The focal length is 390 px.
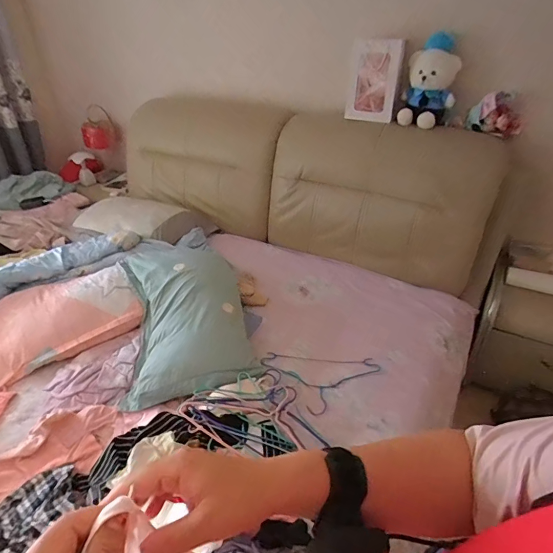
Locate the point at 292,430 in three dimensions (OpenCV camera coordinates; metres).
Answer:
(0.044, 0.417, 1.065)

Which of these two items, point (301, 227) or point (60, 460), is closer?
point (60, 460)

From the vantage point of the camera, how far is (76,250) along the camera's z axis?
5.198 ft

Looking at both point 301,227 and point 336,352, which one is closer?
point 336,352

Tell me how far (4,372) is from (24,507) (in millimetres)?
514

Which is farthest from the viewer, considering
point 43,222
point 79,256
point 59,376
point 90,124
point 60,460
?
point 90,124

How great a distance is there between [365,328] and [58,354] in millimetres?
1020

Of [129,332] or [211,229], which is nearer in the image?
[129,332]

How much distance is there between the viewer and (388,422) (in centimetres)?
113.9

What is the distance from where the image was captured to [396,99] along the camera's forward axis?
1.544 m

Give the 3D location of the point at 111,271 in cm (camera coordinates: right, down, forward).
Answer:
(-61.6, -2.0, 147.6)

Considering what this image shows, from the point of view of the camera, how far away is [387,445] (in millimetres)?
384

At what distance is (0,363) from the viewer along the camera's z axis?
1.256m

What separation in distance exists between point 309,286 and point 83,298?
0.844 meters

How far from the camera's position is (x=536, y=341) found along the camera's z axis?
4.995 ft

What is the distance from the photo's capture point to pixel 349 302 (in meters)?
1.525

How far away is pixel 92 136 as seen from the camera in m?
2.561

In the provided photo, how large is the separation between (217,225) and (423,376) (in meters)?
1.194

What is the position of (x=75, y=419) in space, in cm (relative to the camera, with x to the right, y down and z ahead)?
(-55.8, 39.7, 109.6)

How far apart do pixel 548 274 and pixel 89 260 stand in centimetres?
181.4

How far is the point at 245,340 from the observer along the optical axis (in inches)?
52.44

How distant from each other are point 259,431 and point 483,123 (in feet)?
4.596

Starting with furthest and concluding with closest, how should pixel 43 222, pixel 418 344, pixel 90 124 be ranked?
1. pixel 90 124
2. pixel 43 222
3. pixel 418 344
